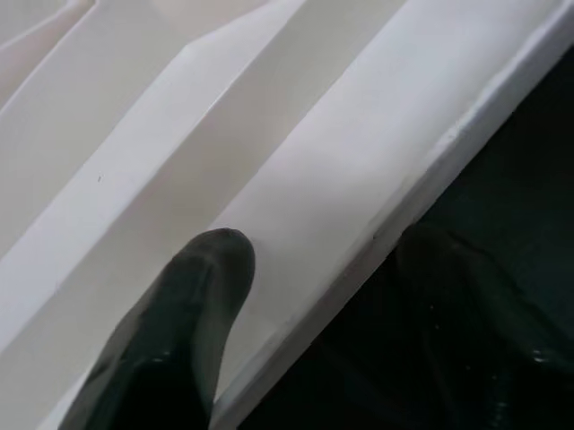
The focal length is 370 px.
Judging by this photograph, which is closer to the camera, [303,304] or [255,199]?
[303,304]

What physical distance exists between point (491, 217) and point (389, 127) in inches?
1.59

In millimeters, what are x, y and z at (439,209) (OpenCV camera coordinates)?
(41, -1, 99)

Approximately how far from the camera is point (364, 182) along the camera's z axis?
0.104m

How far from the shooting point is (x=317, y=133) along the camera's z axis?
129 mm

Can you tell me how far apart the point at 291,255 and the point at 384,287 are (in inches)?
1.02

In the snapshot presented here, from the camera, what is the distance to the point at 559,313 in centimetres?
7.6

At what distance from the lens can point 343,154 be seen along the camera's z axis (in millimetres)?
118

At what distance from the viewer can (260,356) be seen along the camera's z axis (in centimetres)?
7.7

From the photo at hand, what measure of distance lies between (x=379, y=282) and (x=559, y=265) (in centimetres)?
3.9

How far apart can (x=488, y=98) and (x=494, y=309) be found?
52 millimetres

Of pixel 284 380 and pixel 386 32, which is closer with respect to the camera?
pixel 284 380

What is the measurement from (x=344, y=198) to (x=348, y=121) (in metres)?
0.033

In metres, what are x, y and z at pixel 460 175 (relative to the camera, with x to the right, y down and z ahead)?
(0.049, -0.011, 0.105)

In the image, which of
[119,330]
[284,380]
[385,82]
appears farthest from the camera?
[385,82]

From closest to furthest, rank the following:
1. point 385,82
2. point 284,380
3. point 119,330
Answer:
point 119,330
point 284,380
point 385,82

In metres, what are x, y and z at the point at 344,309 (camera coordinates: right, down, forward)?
(0.014, 0.025, 0.095)

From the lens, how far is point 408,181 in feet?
0.289

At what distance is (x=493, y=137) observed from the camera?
104mm

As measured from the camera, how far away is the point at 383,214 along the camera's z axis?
8.8 cm

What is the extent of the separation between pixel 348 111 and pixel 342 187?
0.033 m

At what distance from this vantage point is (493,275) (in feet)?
0.216
